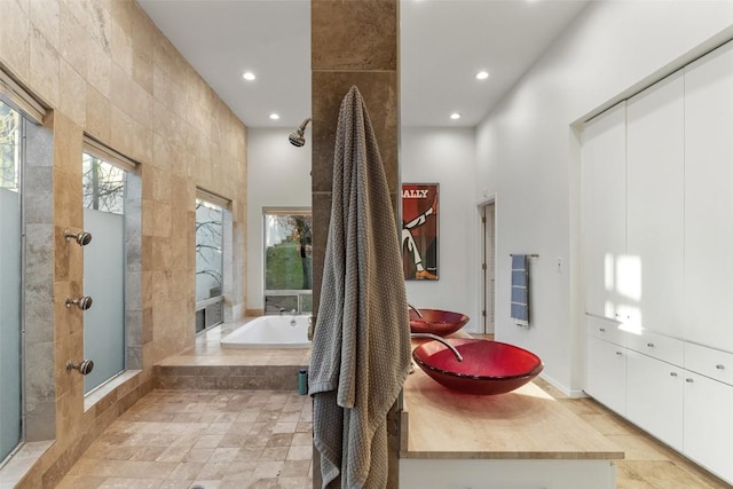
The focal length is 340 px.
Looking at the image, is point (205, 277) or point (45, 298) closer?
point (45, 298)

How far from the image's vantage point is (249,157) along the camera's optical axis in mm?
4855

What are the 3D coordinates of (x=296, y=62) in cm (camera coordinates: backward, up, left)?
(-316, 169, 65)

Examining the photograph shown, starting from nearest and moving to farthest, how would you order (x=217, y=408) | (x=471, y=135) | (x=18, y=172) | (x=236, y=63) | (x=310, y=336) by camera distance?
(x=310, y=336) → (x=18, y=172) → (x=217, y=408) → (x=236, y=63) → (x=471, y=135)

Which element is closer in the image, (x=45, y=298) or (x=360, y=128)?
(x=360, y=128)

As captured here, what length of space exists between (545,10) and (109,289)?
3.71 m

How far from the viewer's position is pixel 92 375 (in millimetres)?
2146

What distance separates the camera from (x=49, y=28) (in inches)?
65.4

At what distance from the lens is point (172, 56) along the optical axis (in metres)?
2.92

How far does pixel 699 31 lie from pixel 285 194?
4241mm

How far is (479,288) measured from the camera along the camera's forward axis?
475 cm

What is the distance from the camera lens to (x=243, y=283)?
4.67 m

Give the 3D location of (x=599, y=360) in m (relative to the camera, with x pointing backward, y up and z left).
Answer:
(-2.48, -0.84, -1.70)

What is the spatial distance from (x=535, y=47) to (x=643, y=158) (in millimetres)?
1484

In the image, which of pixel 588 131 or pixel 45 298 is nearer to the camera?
pixel 45 298

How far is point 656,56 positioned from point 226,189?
404cm

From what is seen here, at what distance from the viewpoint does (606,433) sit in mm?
2152

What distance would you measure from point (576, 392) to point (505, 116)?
9.45 feet

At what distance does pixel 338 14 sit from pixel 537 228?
9.34 feet

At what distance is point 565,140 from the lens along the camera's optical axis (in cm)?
277

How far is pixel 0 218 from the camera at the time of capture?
1507 mm

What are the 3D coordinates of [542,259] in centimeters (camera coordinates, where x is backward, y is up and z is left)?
(-310, -14, -160)

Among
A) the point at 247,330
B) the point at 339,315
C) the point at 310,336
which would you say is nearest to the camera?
the point at 339,315
